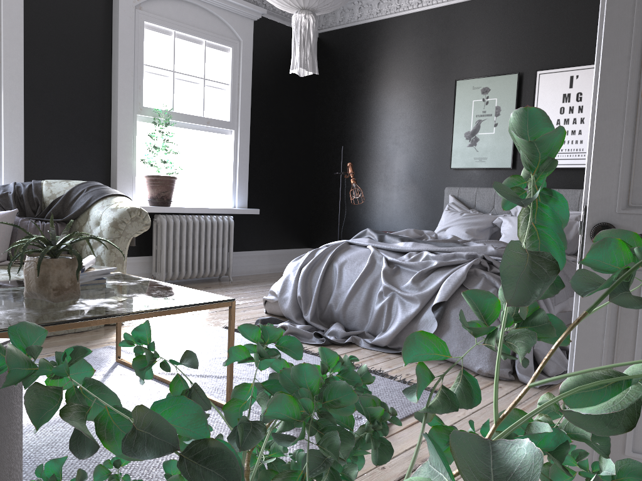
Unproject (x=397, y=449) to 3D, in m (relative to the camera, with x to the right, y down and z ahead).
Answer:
(0.33, 0.86, 2.40)

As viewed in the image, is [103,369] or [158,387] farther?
[103,369]

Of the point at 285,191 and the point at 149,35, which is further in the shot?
the point at 285,191

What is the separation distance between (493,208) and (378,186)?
1.77 metres

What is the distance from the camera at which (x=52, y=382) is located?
1.07ft

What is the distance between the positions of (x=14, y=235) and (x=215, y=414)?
8.95 feet

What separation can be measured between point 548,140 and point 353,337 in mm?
3932

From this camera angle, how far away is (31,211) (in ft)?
15.2

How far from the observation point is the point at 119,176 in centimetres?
593

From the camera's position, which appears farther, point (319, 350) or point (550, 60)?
point (550, 60)

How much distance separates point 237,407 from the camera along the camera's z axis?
1.69 feet

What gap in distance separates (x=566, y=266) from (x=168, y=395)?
4.87 meters

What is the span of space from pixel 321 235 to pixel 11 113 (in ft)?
14.6

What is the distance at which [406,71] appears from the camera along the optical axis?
7254 mm

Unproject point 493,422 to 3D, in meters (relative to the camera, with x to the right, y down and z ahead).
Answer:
(0.85, 0.85, 2.76)

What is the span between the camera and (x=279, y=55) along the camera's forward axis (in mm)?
7687

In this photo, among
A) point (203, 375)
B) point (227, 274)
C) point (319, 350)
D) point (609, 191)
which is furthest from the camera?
point (227, 274)

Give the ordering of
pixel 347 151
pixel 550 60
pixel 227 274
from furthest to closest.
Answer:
pixel 347 151 > pixel 227 274 > pixel 550 60

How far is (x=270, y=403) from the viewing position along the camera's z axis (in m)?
0.41

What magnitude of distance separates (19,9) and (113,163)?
64.3 inches

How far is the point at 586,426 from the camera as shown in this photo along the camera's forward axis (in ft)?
0.86

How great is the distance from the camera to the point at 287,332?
422cm

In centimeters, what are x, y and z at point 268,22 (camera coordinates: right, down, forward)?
(-70, -309, 747)
